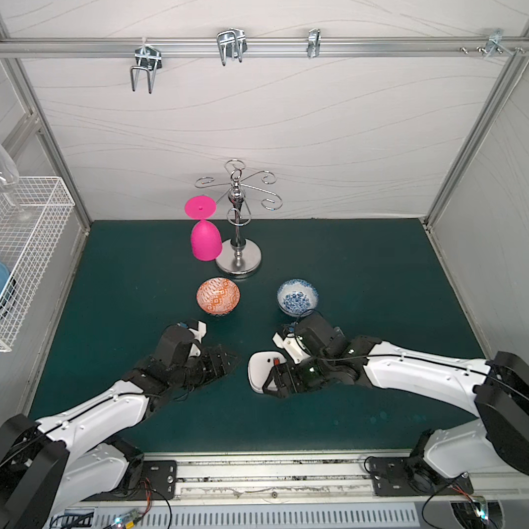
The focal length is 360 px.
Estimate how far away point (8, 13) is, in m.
0.790
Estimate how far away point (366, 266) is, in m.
1.123
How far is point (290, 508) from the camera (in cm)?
72.5
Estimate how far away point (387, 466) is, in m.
0.764
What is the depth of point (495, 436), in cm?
45.4
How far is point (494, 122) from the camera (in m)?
0.962
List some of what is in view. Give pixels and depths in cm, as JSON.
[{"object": "metal corner hook", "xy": [495, 42], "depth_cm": 77.7}, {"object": "metal loop hook", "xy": [231, 42], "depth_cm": 77.8}, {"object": "orange patterned bowl", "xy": [219, 296], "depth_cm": 102.3}, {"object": "metal double hook", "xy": [148, 58], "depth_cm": 79.5}, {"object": "pink plastic goblet", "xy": [206, 237], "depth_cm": 92.4}, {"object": "chrome glass holder stand", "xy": [238, 256], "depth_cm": 111.0}]
